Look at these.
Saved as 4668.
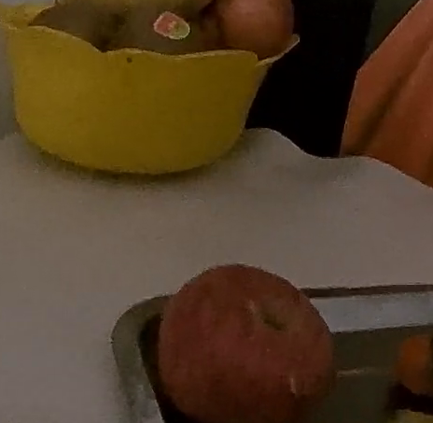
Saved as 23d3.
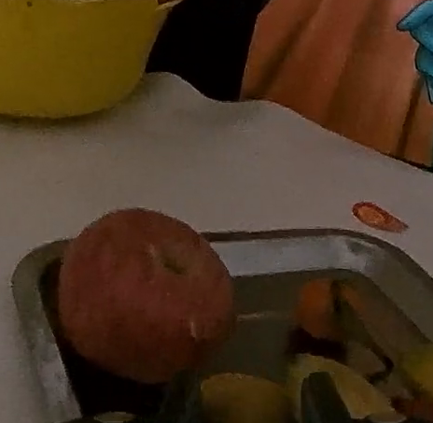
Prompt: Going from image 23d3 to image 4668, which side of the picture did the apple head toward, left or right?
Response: right

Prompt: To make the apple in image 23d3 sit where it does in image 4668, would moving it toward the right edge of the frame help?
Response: yes

